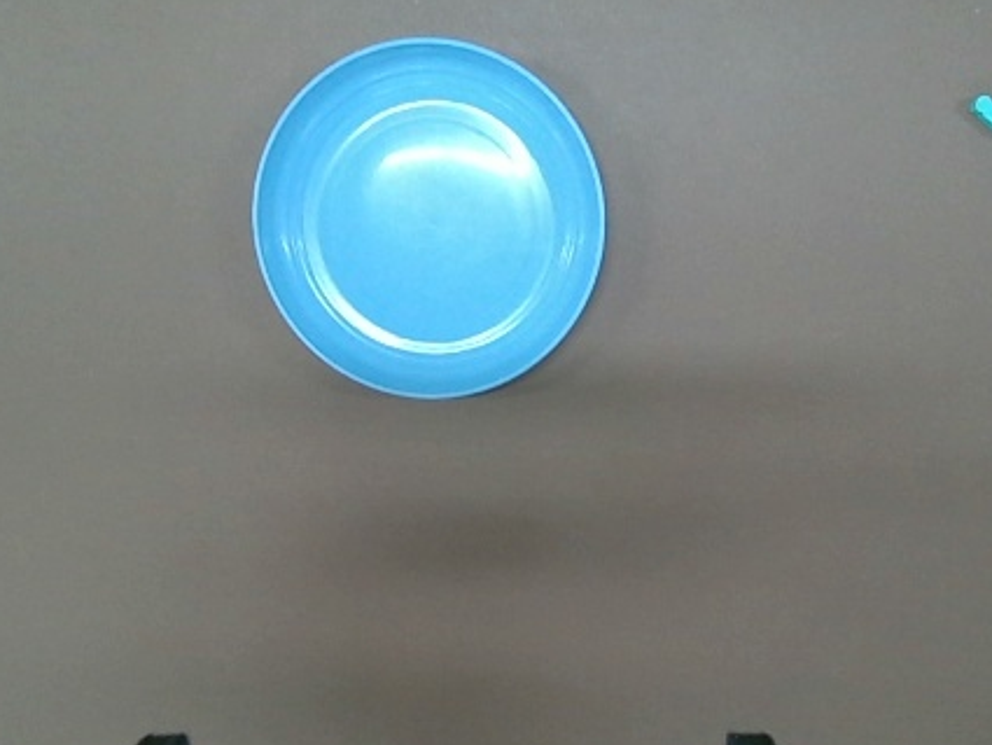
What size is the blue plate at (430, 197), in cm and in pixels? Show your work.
True span ≈ 19.8 cm
Opposite edges: (429, 40), (429, 398)
Apparent span = 398 − 40 = 358 px
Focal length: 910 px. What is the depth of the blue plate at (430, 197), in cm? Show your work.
Distance from the camera = focal length × true span ÷ apparent span = 910 × 19.8 ÷ 358 = 50.3 cm
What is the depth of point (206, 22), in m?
0.508
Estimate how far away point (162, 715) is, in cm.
60.0
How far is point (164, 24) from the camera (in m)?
0.509
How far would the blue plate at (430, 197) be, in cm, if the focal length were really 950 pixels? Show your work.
Distance from the camera = focal length × true span ÷ apparent span = 950 × 19.8 ÷ 358 = 52.5 cm
